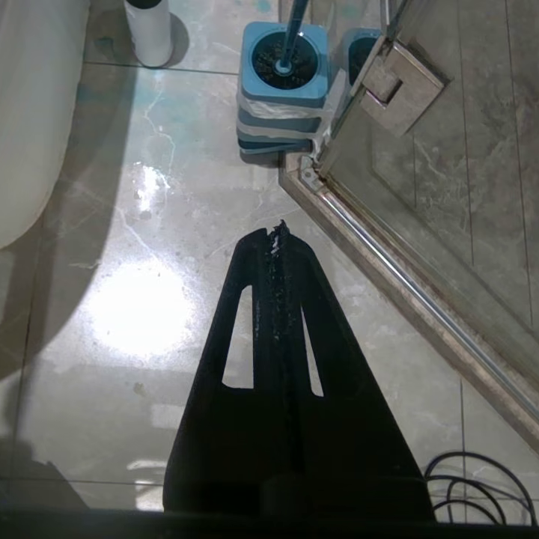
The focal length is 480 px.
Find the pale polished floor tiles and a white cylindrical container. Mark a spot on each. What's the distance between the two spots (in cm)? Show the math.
Pale polished floor tiles: pixel (132, 314), depth ≈ 65.0 cm
White cylindrical container: pixel (147, 31), depth ≈ 66.7 cm
Offset across the image ≈ 39.4 cm
Depth offset = 66.7 − 65.0 = 1.7 cm
Straight-line distance = √(offset across the image² + depth offset²) = √(39.4² + 1.7²) = 39.4 cm
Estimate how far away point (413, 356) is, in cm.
64.6
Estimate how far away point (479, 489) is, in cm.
60.4
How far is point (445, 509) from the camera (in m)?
0.593
